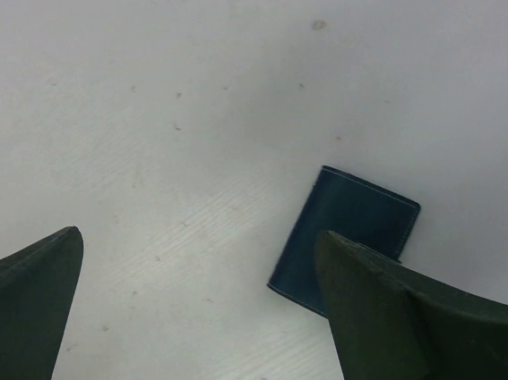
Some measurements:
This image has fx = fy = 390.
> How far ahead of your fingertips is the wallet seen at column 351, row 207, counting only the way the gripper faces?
Approx. 0.092 metres.
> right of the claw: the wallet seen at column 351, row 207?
Yes.
